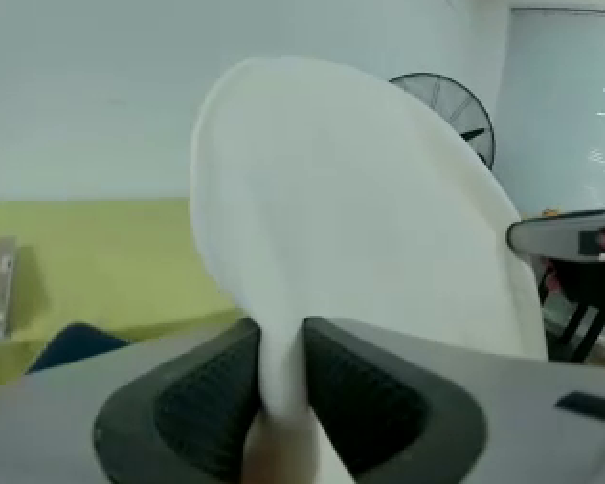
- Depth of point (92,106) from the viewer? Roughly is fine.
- The depth is 70 cm.
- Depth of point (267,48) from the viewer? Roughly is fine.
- The depth is 96 cm.
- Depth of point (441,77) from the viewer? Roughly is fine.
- The depth is 125 cm.
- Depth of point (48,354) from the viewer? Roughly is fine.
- The depth is 27 cm.
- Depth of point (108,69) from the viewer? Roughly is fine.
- The depth is 68 cm.
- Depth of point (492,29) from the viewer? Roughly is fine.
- The depth is 182 cm.
